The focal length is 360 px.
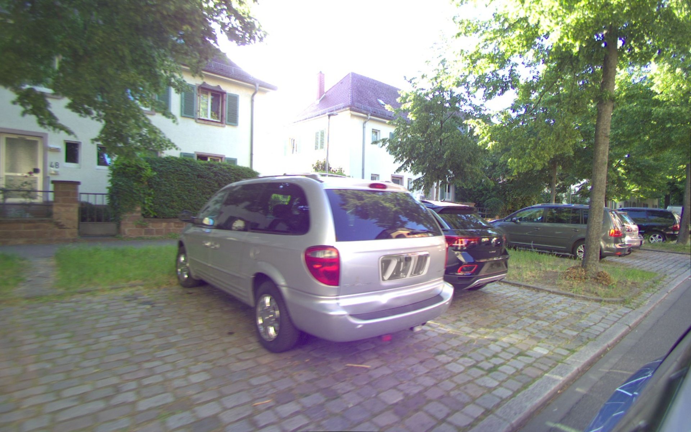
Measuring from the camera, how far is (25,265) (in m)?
6.03

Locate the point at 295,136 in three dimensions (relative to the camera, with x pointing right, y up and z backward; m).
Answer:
(-3.26, 5.14, -25.51)

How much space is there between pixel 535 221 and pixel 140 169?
482 inches

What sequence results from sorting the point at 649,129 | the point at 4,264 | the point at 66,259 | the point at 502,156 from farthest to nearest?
the point at 649,129 → the point at 502,156 → the point at 66,259 → the point at 4,264

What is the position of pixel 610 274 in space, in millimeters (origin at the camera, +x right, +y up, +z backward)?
(6055, -1343, -8036)

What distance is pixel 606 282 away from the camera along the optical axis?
6.71 metres

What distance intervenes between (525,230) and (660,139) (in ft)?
25.7

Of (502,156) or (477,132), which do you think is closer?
(502,156)

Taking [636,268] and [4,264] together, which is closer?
[4,264]

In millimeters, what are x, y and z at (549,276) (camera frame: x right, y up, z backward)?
(4203, -1258, -7209)

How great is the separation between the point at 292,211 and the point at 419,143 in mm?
9721

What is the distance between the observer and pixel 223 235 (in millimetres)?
4373

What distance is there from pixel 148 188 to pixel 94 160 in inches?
168

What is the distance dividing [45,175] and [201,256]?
1072 cm

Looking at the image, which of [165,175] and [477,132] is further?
[165,175]

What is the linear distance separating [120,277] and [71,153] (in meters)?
12.4

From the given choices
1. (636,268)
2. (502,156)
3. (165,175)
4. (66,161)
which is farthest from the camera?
(66,161)

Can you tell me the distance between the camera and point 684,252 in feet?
45.2

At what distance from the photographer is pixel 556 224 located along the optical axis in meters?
11.0

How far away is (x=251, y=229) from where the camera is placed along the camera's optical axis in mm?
3927

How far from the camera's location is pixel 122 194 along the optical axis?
1001 cm

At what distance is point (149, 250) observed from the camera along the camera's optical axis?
7804 millimetres

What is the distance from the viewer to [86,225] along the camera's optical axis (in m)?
9.81
